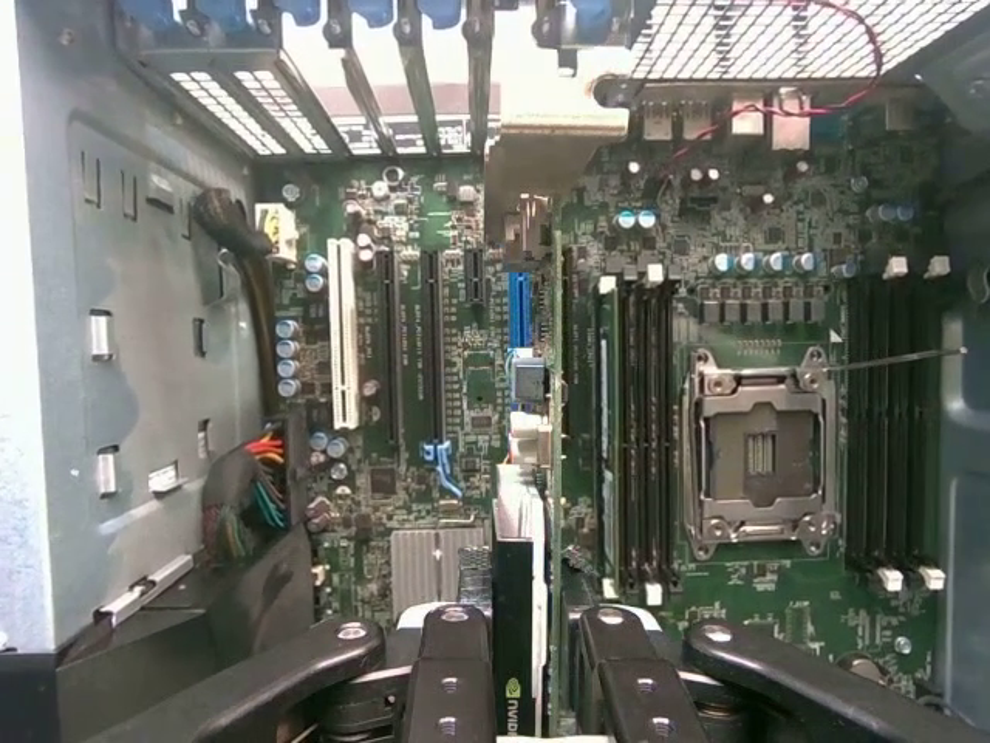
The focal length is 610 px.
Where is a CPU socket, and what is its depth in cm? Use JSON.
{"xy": [758, 441], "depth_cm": 29.3}
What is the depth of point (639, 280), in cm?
28.1
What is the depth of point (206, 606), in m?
0.179
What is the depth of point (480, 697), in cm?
8.0
